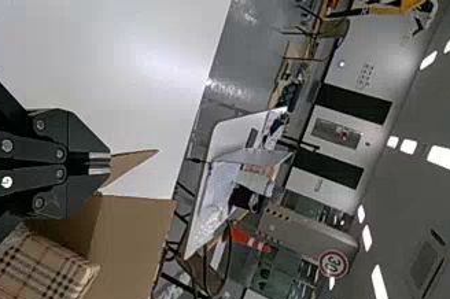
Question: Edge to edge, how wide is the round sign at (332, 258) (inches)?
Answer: 16.3 in

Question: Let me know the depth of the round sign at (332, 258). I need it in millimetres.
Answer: 4662 mm

